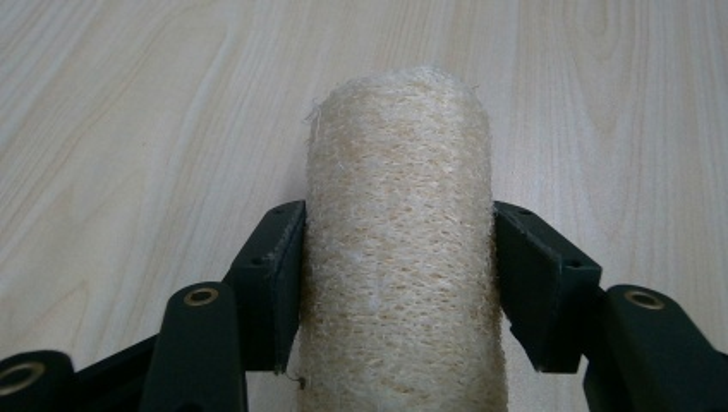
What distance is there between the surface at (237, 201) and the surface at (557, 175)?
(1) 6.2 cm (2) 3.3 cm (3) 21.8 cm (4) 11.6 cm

(4) 11.6 cm

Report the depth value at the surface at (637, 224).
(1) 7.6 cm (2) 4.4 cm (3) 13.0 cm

(3) 13.0 cm

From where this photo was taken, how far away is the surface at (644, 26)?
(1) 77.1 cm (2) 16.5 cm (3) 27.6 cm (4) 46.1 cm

(2) 16.5 cm

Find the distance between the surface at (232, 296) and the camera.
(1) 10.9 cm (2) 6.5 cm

(2) 6.5 cm

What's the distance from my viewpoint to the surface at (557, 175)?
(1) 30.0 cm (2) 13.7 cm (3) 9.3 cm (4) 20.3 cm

(2) 13.7 cm

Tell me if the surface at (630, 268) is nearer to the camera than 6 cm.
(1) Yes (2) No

(2) No

